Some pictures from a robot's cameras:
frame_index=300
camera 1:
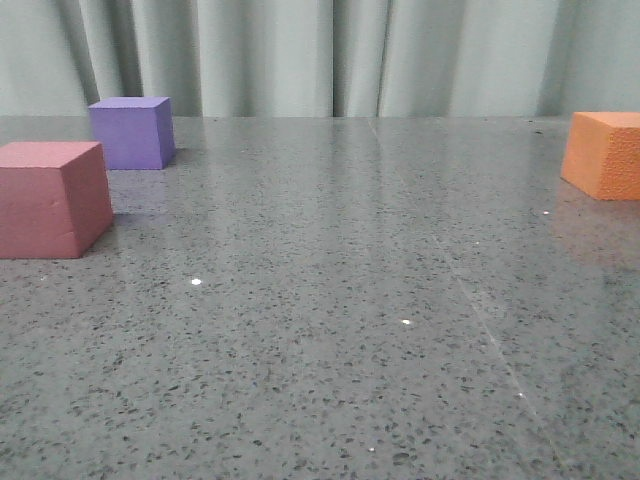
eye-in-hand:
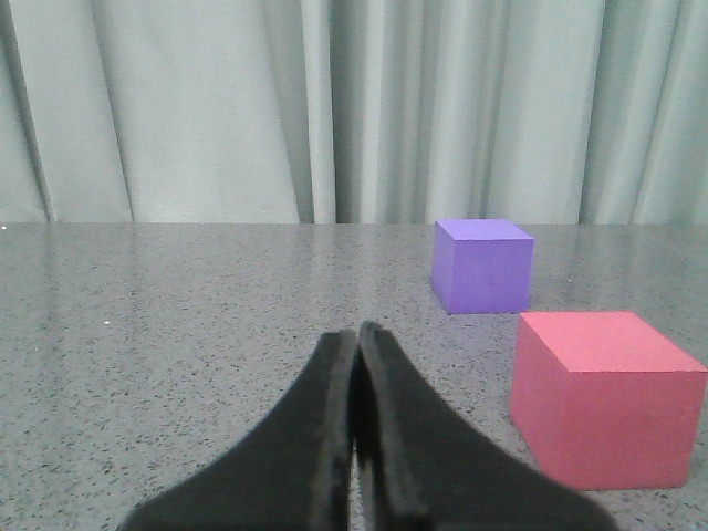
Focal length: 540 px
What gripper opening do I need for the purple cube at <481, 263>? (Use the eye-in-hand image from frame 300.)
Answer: 3.1 inches.
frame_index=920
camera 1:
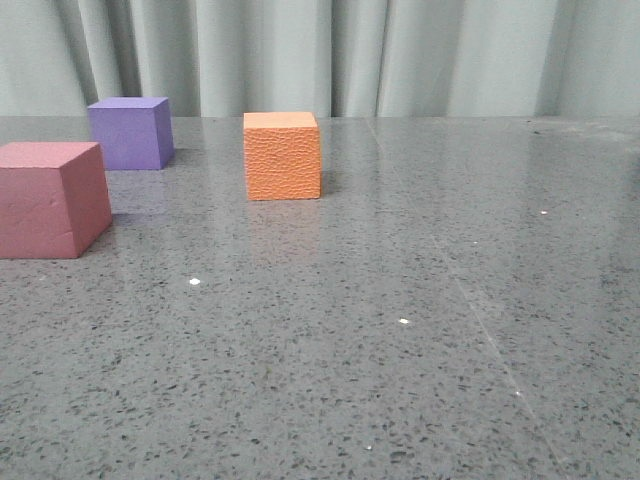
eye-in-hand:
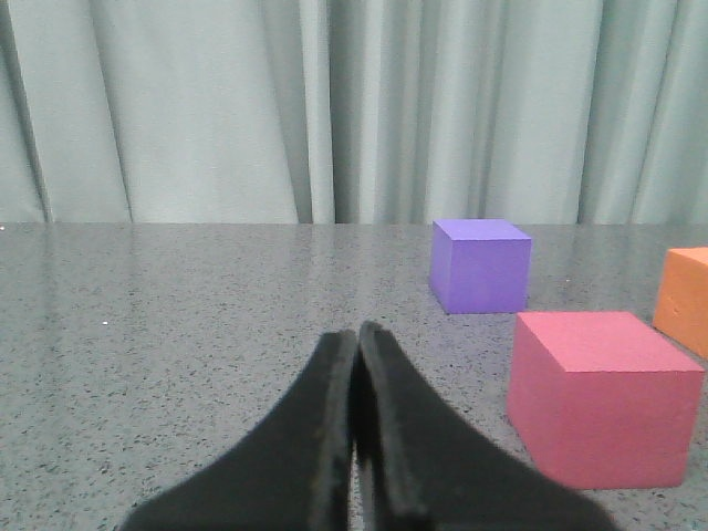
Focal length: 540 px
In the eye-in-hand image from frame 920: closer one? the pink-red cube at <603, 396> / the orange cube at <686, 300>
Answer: The pink-red cube.
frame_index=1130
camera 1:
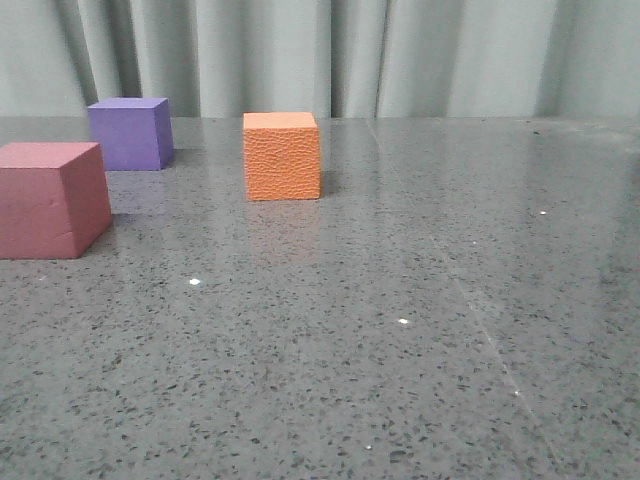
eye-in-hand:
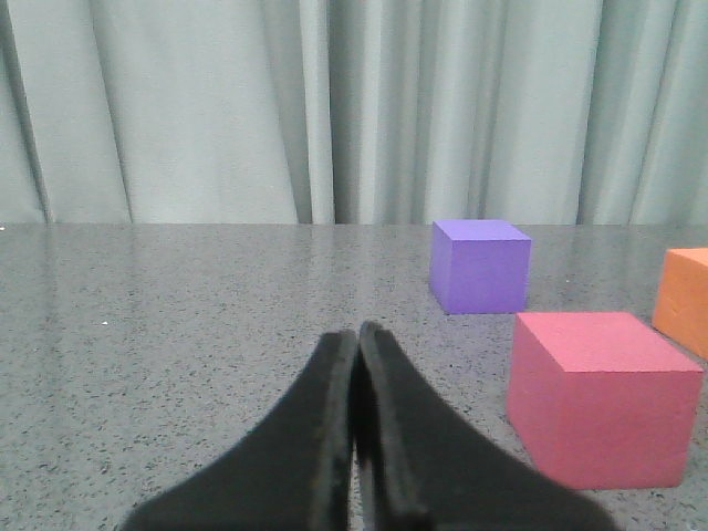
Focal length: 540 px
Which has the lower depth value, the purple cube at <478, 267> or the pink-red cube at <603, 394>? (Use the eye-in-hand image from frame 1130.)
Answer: The pink-red cube.
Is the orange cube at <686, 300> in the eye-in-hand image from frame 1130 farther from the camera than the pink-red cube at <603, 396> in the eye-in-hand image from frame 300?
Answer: Yes.
